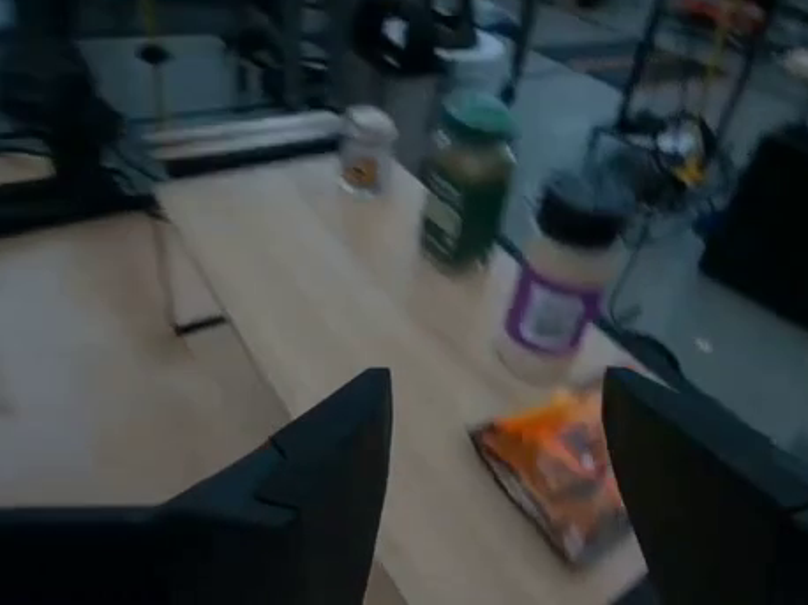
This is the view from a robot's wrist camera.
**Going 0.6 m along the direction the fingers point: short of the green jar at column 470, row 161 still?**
No

